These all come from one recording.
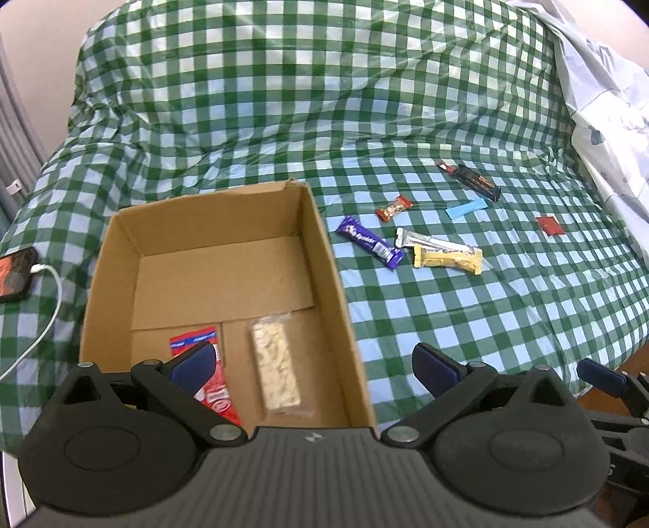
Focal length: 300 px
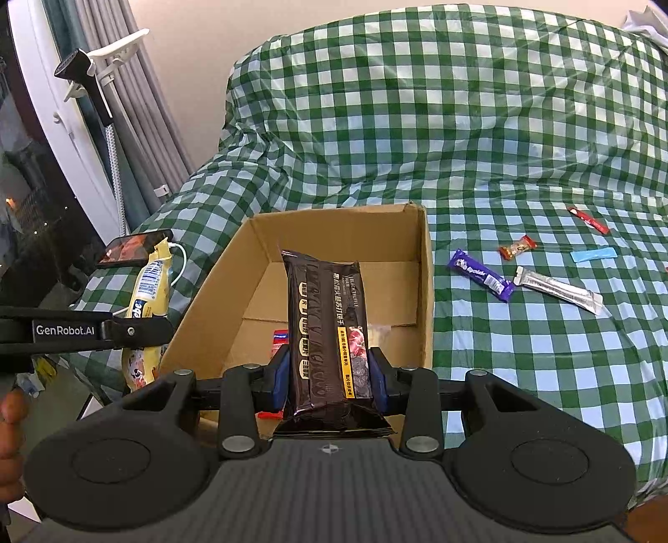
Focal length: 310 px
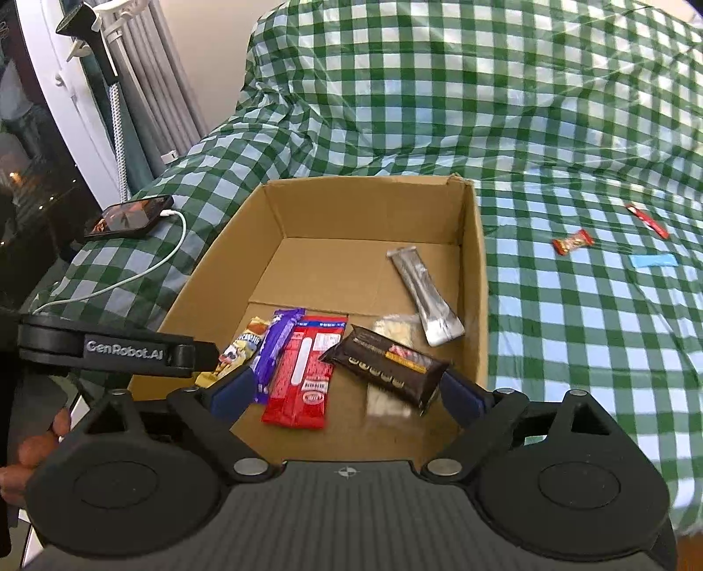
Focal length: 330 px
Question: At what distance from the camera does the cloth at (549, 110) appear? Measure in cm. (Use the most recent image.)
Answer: 46.8 centimeters

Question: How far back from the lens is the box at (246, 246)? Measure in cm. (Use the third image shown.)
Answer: 41.2 centimeters

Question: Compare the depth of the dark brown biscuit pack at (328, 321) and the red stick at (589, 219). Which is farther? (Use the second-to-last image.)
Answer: The red stick

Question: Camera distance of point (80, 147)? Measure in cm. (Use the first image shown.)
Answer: 41.8 centimeters

